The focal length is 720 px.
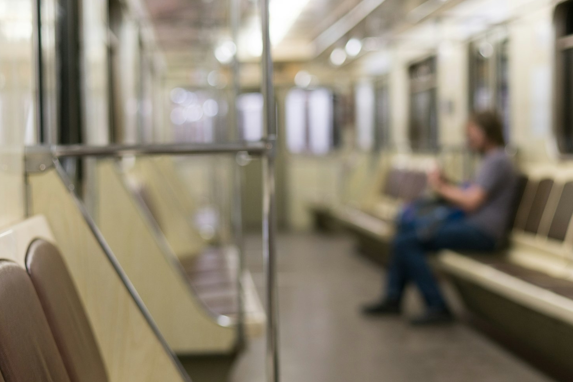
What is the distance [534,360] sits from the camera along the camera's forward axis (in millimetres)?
4130

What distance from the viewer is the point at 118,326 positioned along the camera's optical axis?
191 cm

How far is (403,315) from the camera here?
548 centimetres

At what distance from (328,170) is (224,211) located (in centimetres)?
536

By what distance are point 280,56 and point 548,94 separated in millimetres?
7901

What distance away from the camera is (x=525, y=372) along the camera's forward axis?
3913 mm

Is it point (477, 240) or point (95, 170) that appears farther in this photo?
point (477, 240)

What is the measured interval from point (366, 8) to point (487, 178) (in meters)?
2.93

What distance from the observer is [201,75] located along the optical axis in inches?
458

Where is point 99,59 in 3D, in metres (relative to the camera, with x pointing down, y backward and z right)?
(-0.76, -4.17, -1.08)

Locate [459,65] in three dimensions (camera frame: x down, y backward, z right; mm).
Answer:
(-1270, -7224, 1742)

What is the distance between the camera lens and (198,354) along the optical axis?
10.6ft

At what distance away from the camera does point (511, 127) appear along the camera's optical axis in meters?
6.04

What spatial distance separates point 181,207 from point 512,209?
2678mm

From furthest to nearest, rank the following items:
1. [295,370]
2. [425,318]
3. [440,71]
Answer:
[440,71], [425,318], [295,370]

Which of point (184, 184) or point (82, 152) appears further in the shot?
point (184, 184)

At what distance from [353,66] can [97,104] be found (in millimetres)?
7914

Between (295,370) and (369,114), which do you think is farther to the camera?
(369,114)

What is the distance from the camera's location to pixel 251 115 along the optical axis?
41.2ft

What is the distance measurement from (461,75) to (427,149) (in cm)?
137

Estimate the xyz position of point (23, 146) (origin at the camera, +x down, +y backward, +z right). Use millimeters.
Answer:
(-112, -1829, -665)

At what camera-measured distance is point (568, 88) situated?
531 cm

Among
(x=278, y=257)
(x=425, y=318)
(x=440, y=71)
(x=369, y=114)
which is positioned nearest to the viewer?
(x=425, y=318)
